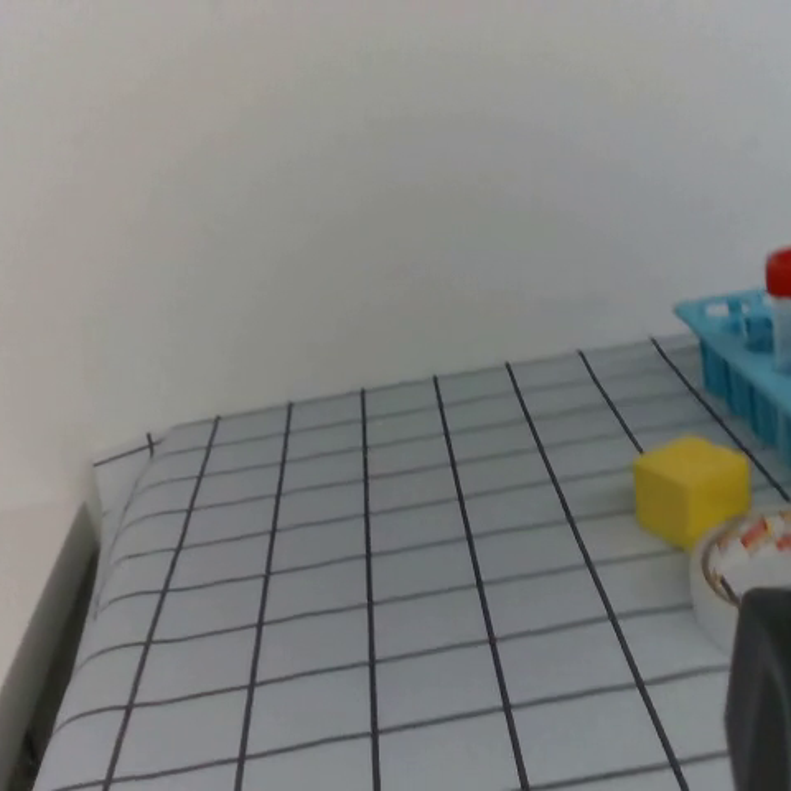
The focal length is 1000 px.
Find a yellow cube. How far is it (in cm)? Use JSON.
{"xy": [691, 482], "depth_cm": 44.7}
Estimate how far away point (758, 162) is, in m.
0.653
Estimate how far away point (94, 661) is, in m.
0.459
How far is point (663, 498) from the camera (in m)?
0.465
